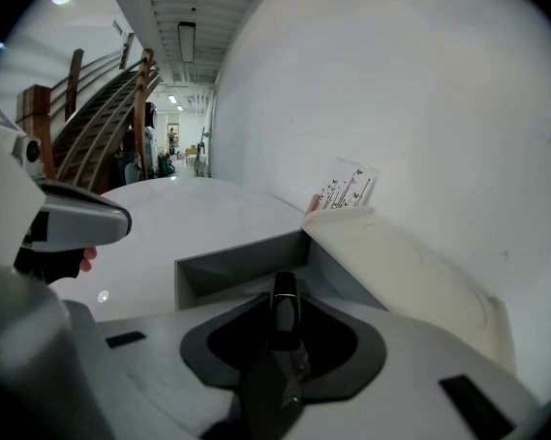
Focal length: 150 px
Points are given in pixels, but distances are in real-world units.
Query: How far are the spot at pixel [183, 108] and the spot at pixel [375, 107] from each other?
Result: roughly 469.4 cm
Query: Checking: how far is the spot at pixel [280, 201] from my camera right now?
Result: roughly 38.0 cm
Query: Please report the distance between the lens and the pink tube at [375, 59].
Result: not found
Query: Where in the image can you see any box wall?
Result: [244, 261]
